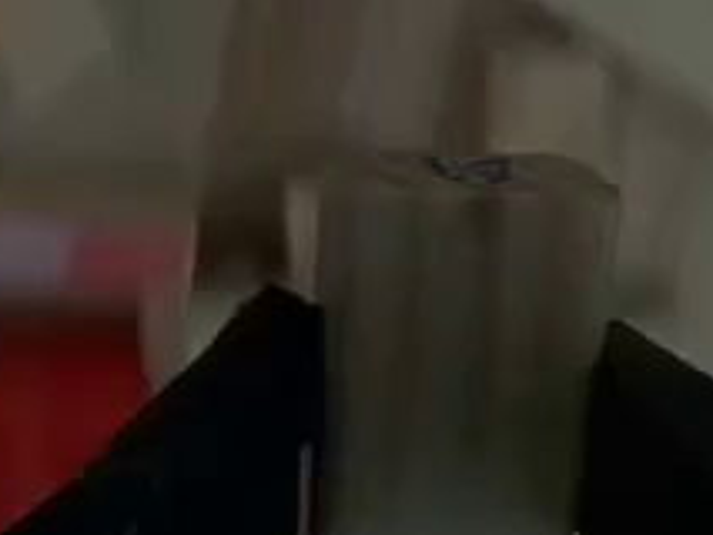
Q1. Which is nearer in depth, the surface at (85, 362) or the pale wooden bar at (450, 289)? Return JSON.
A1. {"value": "pale wooden bar at (450, 289)"}

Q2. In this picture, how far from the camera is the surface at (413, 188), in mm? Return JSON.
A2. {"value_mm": 95}

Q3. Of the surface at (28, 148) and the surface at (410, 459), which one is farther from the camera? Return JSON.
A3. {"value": "surface at (28, 148)"}

